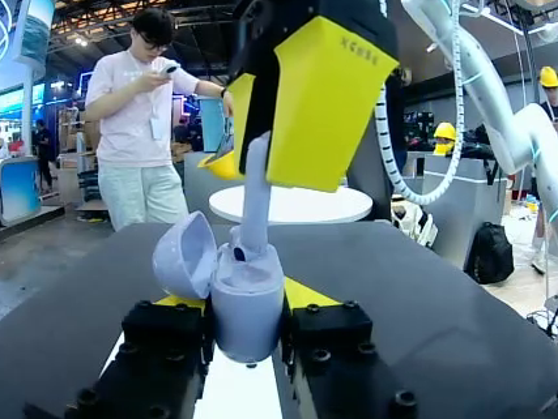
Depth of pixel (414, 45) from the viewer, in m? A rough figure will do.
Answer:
Approx. 3.90 m
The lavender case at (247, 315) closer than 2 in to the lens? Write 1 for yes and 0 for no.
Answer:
0
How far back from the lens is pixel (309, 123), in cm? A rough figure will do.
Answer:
Approx. 6 cm
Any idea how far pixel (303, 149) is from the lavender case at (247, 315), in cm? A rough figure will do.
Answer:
Approx. 6 cm
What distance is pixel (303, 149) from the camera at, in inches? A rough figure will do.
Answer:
Approx. 2 in
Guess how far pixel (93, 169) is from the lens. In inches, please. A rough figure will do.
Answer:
Approx. 107 in
